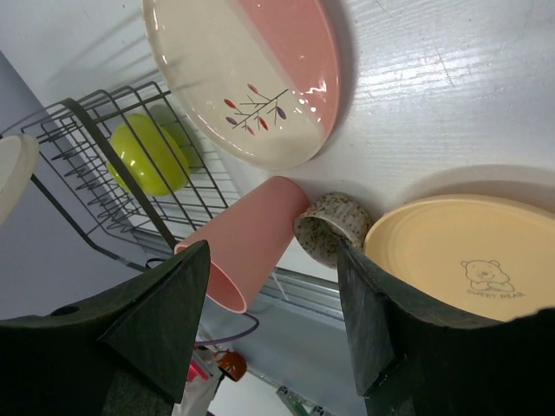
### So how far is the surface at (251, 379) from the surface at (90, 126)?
103.4cm.

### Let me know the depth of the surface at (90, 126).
29.4cm.

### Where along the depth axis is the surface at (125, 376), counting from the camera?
7.2cm.

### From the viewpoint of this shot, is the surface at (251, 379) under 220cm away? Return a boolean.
True

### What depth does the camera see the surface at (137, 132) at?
38.4cm.

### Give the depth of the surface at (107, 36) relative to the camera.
39.2cm.

